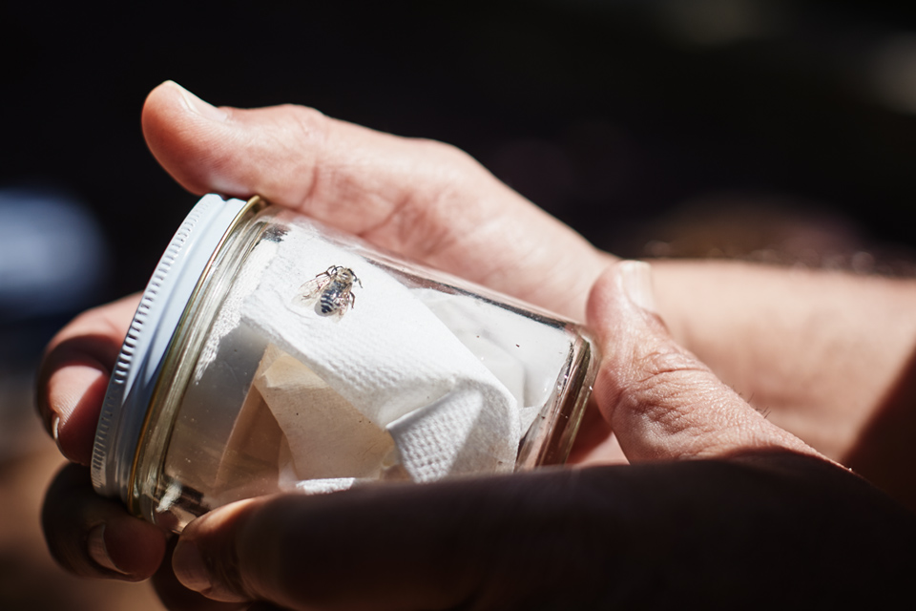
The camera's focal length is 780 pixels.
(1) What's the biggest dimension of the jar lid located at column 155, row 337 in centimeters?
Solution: 7.1
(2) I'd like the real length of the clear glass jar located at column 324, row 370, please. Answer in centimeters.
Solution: 10.7
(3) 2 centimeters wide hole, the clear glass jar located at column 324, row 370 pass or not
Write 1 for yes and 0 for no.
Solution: 0
